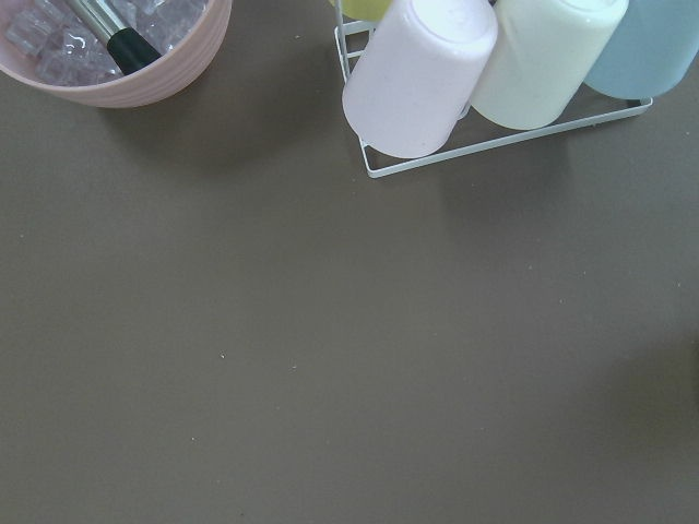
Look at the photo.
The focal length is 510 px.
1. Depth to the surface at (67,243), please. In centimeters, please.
42.5 centimeters
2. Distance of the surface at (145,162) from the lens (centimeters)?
43.1 centimeters
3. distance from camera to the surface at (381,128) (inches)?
12.0 inches
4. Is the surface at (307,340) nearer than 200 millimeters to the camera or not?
no
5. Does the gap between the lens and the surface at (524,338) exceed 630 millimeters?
no
